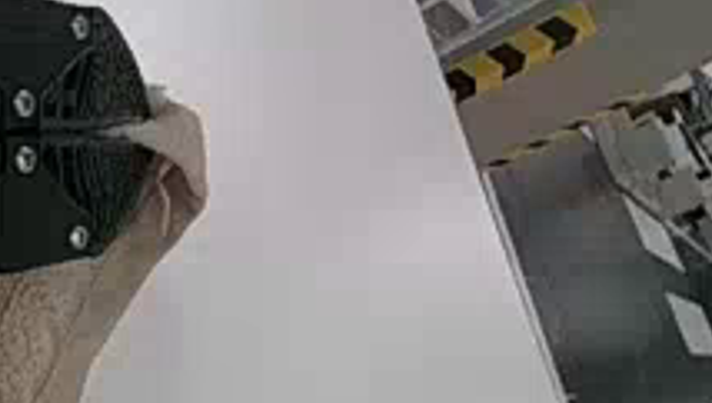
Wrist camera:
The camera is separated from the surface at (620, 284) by 4.867 m.
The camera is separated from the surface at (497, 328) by 0.490 m.
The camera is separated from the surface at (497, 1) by 1.880 m.
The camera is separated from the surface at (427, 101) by 0.564 m.
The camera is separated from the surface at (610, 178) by 6.360 m.
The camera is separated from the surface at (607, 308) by 4.302 m.
